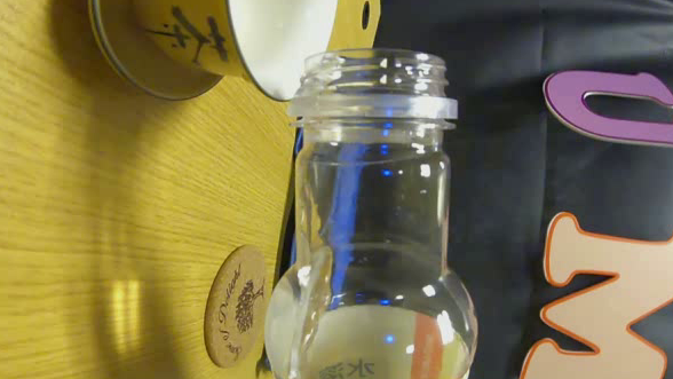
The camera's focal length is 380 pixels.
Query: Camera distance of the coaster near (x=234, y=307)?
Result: Around 255 mm
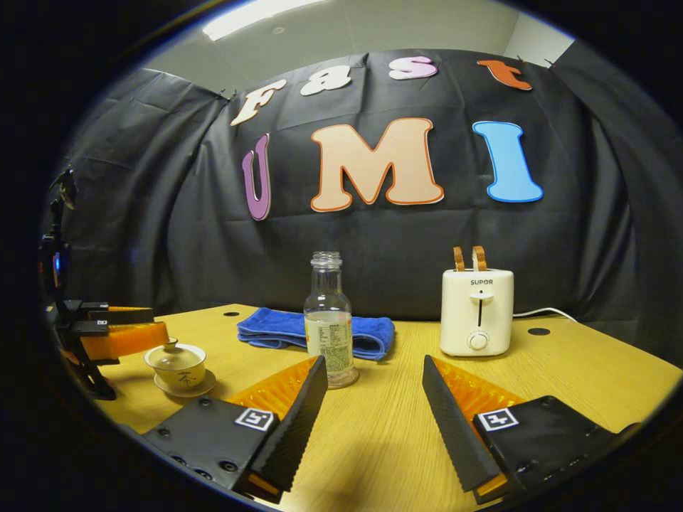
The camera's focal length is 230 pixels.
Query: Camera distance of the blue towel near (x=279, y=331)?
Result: Around 399 mm
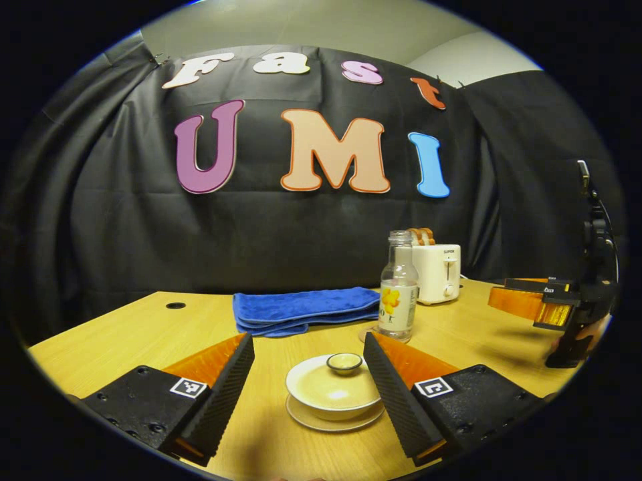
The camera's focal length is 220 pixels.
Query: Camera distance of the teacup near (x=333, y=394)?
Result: Around 116 mm
